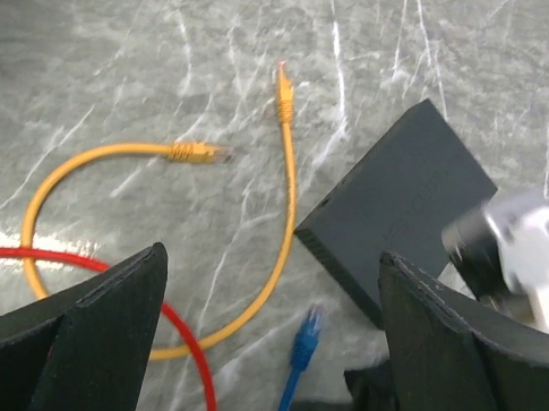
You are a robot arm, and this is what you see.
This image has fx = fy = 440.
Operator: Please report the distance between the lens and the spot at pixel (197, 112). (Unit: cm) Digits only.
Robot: 30.2
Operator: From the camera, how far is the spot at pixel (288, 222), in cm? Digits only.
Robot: 30.9
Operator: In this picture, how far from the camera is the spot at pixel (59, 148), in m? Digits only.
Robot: 0.264
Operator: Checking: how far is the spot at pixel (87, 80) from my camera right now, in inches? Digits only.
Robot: 10.9
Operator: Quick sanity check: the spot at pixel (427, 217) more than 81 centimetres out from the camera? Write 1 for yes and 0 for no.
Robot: 0
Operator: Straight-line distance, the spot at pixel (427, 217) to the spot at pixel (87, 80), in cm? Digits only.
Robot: 25.2
